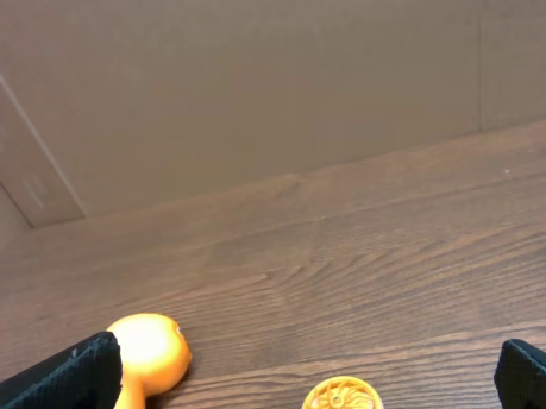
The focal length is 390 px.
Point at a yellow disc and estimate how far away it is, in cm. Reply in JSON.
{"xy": [343, 402], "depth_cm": 23.7}
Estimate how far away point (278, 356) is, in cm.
30.9
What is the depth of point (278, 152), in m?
0.598
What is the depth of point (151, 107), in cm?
55.8
